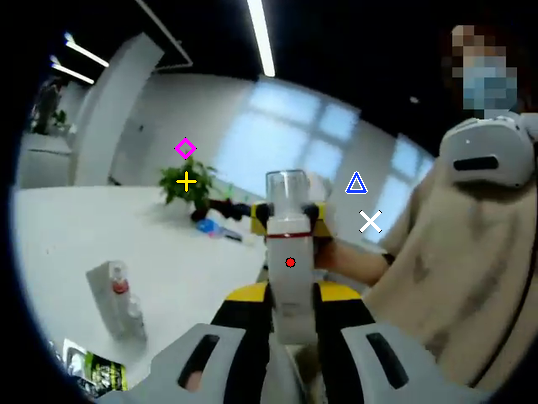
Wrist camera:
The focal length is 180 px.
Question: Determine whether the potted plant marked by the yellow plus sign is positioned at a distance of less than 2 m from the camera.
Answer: yep

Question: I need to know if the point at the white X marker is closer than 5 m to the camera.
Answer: yep

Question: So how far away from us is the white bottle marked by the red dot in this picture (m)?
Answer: about 0.10 m

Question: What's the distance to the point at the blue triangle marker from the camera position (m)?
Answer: about 2.30 m

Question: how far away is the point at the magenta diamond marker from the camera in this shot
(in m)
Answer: about 2.18 m

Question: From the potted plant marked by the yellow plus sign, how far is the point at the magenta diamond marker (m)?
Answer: about 1.72 m

